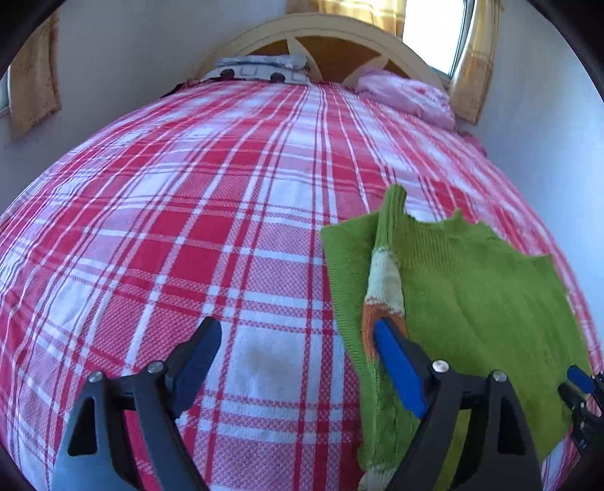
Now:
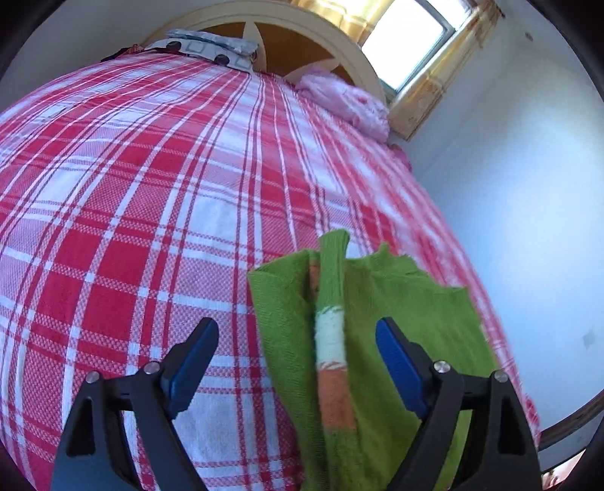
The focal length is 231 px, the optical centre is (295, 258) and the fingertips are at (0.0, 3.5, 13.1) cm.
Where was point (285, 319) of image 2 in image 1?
[350, 262]
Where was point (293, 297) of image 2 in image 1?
[359, 245]
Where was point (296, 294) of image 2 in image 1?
[363, 243]
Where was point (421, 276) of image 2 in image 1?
[501, 242]
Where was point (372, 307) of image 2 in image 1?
[449, 264]
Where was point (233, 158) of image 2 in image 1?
[304, 150]
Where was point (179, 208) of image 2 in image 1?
[259, 189]
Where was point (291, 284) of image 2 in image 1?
[358, 235]
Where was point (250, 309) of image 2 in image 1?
[324, 261]
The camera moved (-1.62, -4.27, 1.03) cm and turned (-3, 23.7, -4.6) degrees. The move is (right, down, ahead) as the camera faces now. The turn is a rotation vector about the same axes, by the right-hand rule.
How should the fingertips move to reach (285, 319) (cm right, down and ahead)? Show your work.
Match in image 1: (350, 262)
Lens distortion: small
With the camera's turn undone = (350, 262) rotated by (3, -23.7, 4.6) degrees = (253, 250)
Shift in y = 250 − 319 = -69 px
Pixels from centre = 250 − 258 = -8 px
Depth = (focal length × move down − pixels from centre × move ahead) / shift = (231 × (-4.27) − (-8) × 1.03) / (-69) = (-986.37 − (-8.24)) / (-69) = -978.13 / (-69) = 14.2 cm
Right of the camera ≈ -0.7 cm
Down from the camera ≈ 3.9 cm
From the fingertips = (right, down, depth) − fingertips = (-0.7, 3.9, 14.2) − (0.0, 3.5, 13.1) = (-0.7, 0.4, 1.1) cm
If I closed now, would that point be between the fingertips? maybe
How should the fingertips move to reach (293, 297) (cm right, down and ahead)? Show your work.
Match in image 1: (359, 245)
Lens distortion: small
With the camera's turn undone = (359, 245) rotated by (3, -23.7, 4.6) degrees = (263, 234)
Shift in y = 234 − 297 = -63 px
Pixels from centre = 234 − 258 = -24 px
Depth = (focal length × move down − pixels from centre × move ahead) / shift = (231 × (-4.27) − (-24) × 1.03) / (-63) = (-986.37 − (-24.72)) / (-63) = -961.65 / (-63) = 15.3 cm
Right of the camera = (x − centre x) × depth / focal length = (293 − 295) × 15.3 / 231 = -0.1 cm
Down from the camera = (y − centre y) × depth / focal length = (297 − 258) × 15.3 / 231 = 2.6 cm
From the fingertips = (right, down, depth) − fingertips = (-0.1, 2.6, 15.3) − (0.0, 3.5, 13.1) = (-0.1, -0.9, 2.2) cm
If I closed now, would that point be between the fingertips? no
